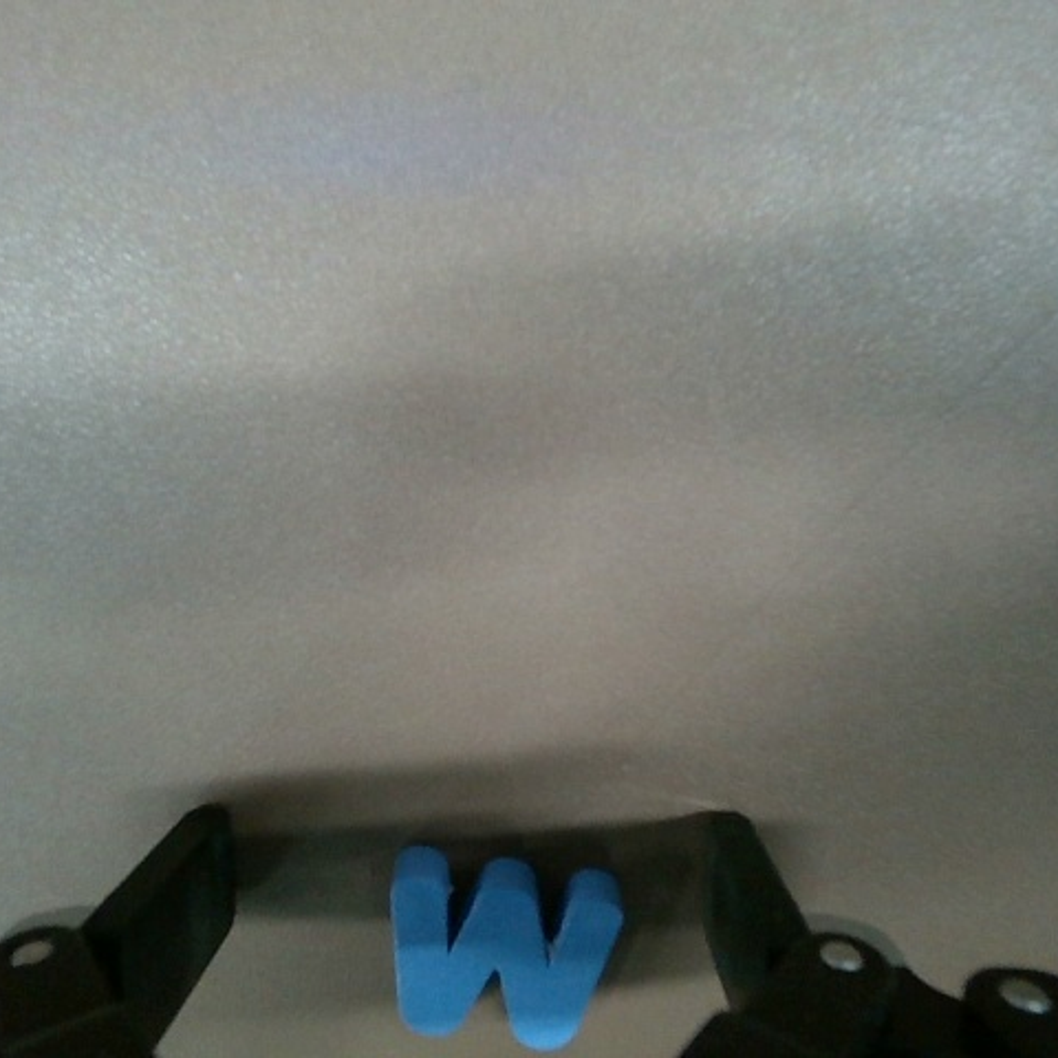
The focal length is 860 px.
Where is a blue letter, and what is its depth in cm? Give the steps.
Position in the image: (549, 979)
Edges: (394, 937), (602, 965)
Size in pixels = sqrt((602 - 394)**2 + (965 - 937)**2) = 210 px
True size ~ 3.4 cm
Distance = focal length * true size / size in pixels = 860 * 3.4 / 210 = 13.9 cm
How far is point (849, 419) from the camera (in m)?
0.127
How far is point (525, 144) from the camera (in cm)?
11.8
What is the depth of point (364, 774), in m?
0.141
